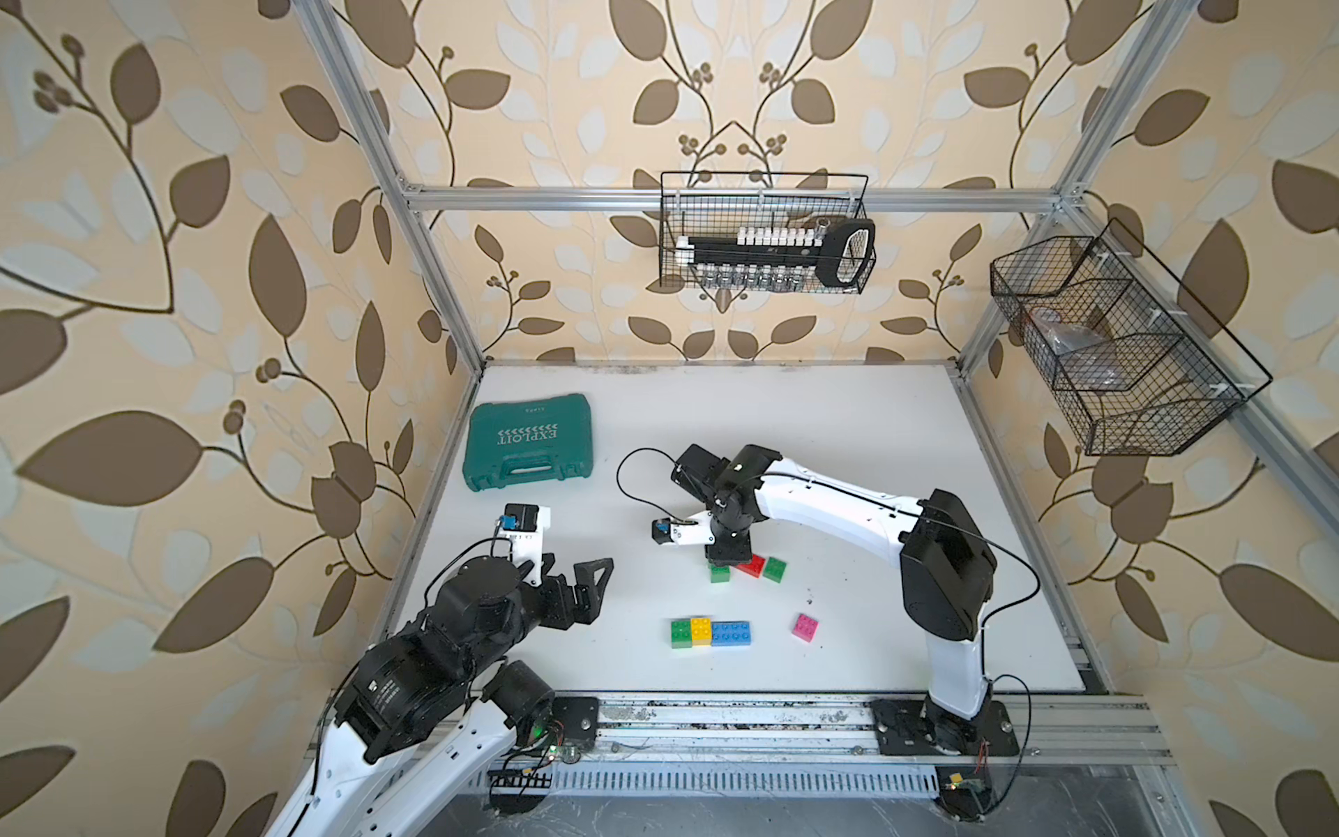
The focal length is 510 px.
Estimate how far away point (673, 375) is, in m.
1.22
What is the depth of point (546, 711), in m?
0.67
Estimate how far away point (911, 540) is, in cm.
49.0
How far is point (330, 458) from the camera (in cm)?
78.5
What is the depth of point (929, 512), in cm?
51.7
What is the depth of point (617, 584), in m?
0.99
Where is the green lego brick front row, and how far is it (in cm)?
(681, 630), 81.4 cm
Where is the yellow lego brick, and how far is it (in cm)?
(701, 627), 81.6 cm
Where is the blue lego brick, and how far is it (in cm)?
(722, 632), 83.0 cm
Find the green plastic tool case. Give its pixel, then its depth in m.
(551, 439), 1.032 m
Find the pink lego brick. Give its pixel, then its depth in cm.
(805, 628), 83.0 cm
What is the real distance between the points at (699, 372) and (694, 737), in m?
0.74
